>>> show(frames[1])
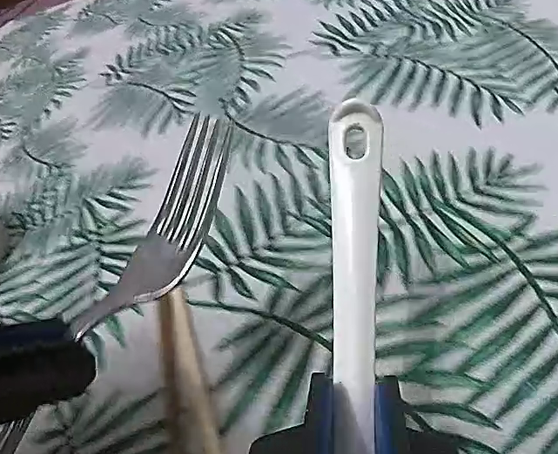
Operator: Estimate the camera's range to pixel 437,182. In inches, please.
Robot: 9.5 inches.
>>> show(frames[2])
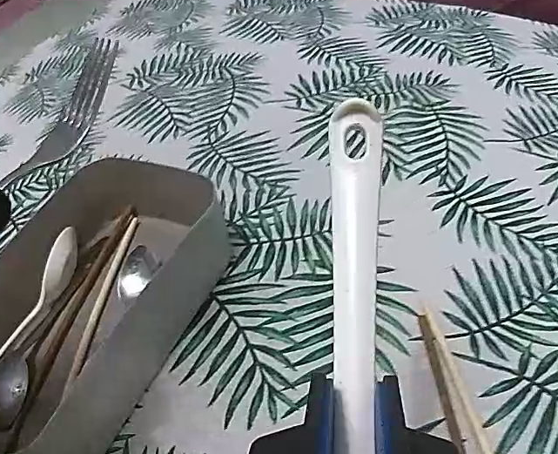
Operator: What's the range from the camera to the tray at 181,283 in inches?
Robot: 12.0 inches.
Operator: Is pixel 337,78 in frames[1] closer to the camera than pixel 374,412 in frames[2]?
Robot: No.
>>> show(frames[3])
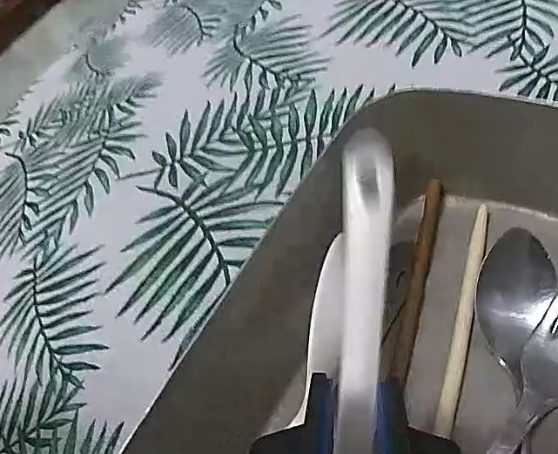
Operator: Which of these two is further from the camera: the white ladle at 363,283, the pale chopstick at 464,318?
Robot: The pale chopstick.
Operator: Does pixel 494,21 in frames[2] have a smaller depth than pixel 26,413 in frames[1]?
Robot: No.
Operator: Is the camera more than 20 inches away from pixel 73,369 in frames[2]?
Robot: No.
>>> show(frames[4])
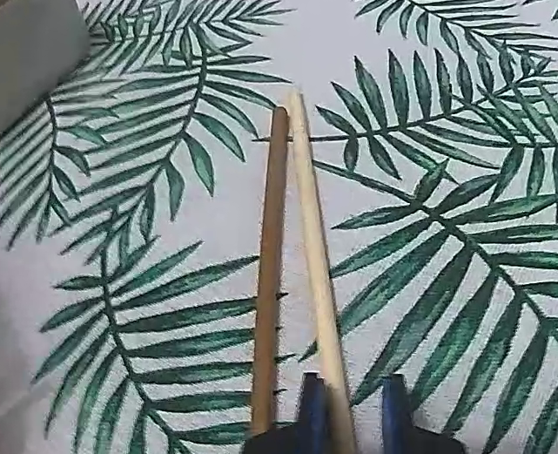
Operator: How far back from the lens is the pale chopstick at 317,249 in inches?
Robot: 6.3 inches.
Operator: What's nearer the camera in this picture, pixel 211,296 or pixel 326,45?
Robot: Pixel 211,296.
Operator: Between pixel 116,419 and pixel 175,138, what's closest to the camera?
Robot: Pixel 116,419.
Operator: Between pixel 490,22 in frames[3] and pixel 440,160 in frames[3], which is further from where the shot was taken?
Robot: Pixel 490,22 in frames[3].
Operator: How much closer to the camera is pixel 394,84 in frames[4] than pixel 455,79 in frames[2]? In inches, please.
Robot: 11.5 inches.
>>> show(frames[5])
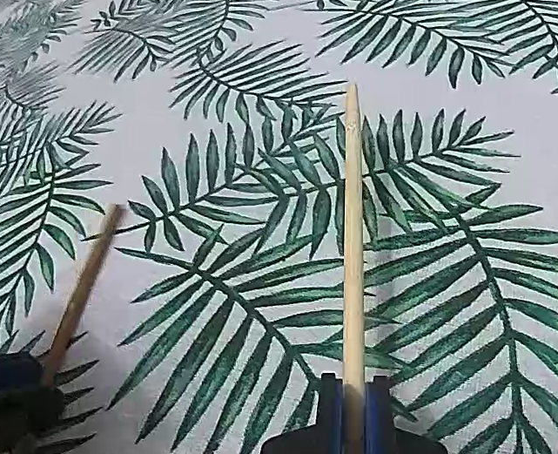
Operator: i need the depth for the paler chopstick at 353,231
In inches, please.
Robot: 6.3 inches.
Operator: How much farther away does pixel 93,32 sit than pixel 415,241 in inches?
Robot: 9.3 inches.
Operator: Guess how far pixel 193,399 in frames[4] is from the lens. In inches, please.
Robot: 5.4 inches.
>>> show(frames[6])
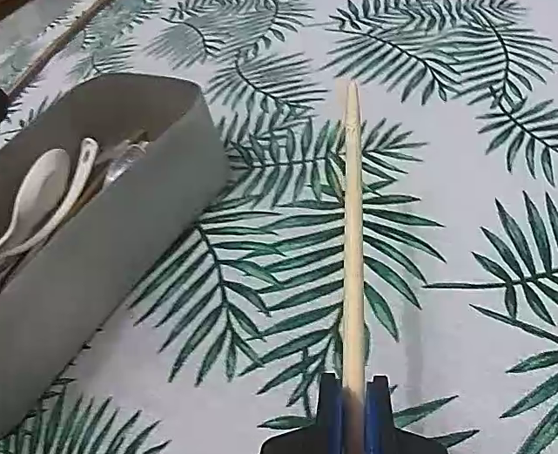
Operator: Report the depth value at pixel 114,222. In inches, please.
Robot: 9.4 inches.
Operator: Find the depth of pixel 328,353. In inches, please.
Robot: 8.1 inches.
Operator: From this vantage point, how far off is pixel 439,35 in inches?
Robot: 14.5 inches.
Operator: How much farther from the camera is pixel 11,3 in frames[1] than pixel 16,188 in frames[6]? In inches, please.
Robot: 53.5 inches.
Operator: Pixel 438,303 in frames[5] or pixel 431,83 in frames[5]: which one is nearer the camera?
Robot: Pixel 438,303 in frames[5].
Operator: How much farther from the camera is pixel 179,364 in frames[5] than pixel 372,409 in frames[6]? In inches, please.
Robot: 2.8 inches.
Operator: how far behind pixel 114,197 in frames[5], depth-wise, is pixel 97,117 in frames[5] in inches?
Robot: 2.4 inches.
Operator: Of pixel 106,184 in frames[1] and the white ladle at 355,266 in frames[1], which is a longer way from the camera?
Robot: Pixel 106,184 in frames[1].
